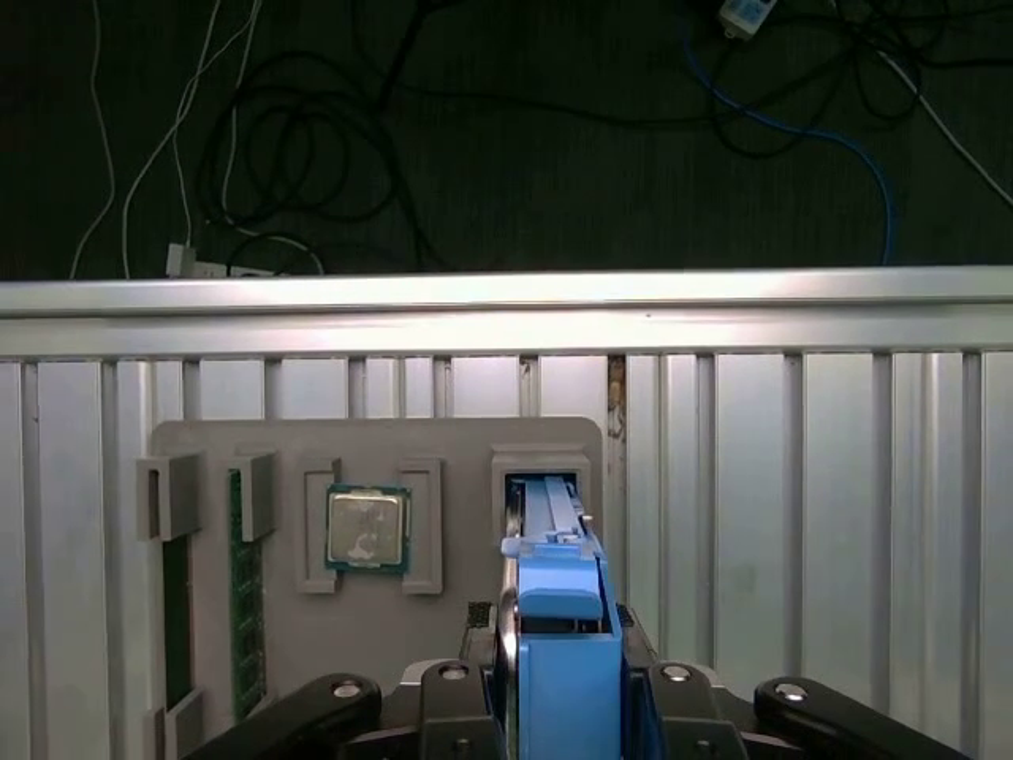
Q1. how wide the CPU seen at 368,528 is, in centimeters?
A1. Around 3.6 centimeters across.

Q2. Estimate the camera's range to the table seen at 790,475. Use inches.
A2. 11.2 inches from the camera.

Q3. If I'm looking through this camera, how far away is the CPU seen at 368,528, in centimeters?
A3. Roughly 27.0 centimeters.

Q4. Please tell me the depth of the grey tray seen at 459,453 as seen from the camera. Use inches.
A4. Roughly 11.0 inches from the viewpoint.

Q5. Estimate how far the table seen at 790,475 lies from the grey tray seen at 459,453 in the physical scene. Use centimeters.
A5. I get 15.1 centimeters.

